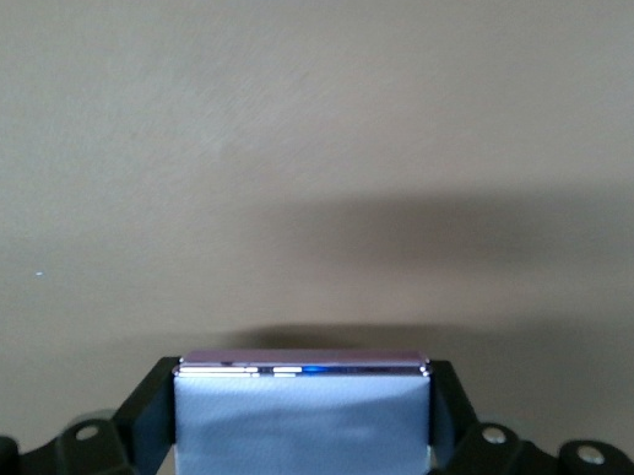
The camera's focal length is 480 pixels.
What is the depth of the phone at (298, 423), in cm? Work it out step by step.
Real size ~ 7.4 cm
Opposite edges: (175, 423), (428, 423)
Size in the image = 428 - 175 = 253 px
Distance from the camera = focal length * real size / size in the image = 480 * 7.4 / 253 = 14.0 cm
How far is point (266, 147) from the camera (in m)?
0.185
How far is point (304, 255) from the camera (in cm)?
18.8
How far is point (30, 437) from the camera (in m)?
0.197
